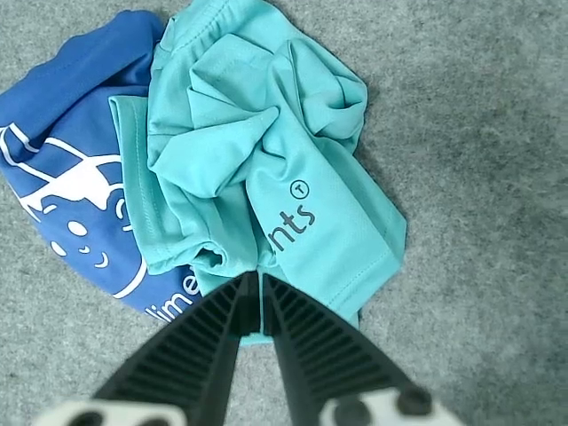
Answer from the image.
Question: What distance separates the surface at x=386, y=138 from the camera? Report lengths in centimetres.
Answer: 25.7 centimetres

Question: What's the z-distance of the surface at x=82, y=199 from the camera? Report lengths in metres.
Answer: 0.231 metres

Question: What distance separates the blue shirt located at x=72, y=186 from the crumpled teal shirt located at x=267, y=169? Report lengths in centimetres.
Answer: 11.1 centimetres

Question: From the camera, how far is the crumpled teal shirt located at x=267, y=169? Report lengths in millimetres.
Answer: 227 millimetres

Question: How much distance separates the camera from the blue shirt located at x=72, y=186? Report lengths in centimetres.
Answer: 22.8 centimetres

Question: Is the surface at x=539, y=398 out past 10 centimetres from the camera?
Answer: yep

